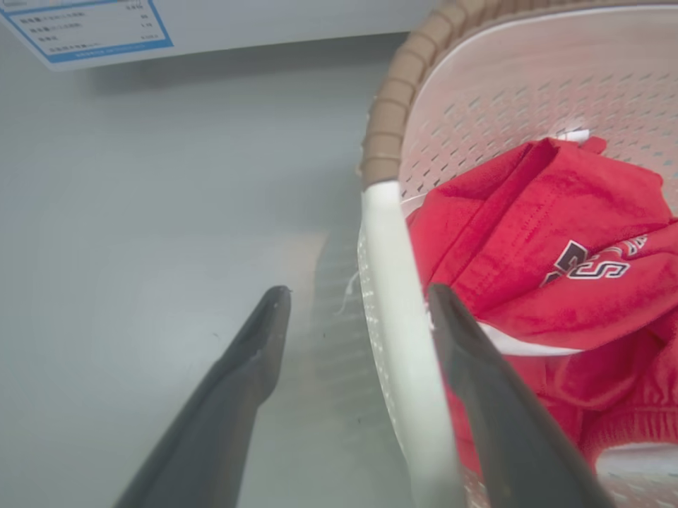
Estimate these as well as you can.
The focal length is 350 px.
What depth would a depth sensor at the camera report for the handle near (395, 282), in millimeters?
77 millimetres
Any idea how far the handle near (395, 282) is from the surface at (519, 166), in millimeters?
160 millimetres
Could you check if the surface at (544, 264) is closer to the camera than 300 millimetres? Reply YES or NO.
YES
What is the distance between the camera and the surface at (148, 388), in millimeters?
234 millimetres
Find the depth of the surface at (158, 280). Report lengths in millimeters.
248 millimetres
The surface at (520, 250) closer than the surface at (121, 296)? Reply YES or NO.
YES
